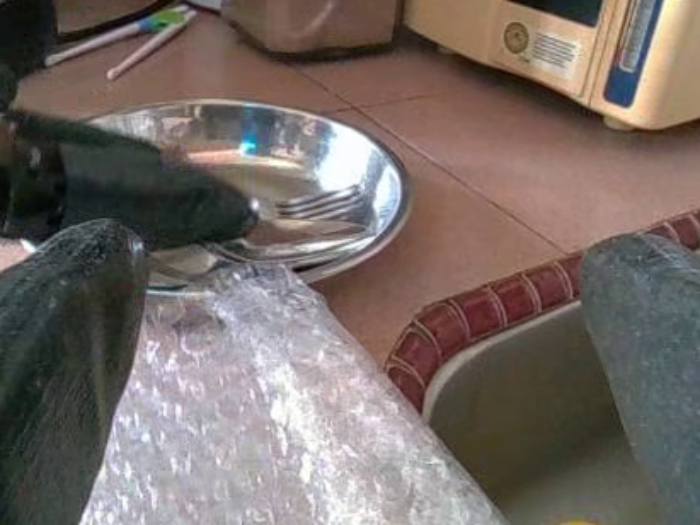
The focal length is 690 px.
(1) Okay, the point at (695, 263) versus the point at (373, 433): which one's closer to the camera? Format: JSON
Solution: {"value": "point at (695, 263)"}
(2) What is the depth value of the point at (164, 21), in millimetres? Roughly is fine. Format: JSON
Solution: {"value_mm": 516}
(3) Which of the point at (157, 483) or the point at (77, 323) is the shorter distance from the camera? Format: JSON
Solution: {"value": "point at (77, 323)"}
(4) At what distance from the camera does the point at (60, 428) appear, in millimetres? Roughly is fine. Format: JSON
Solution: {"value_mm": 68}
